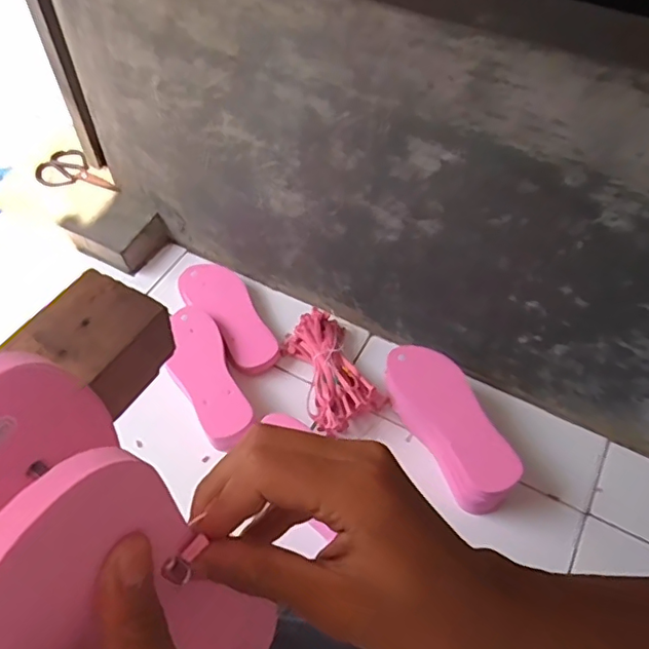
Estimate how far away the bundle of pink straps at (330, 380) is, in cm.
92.3
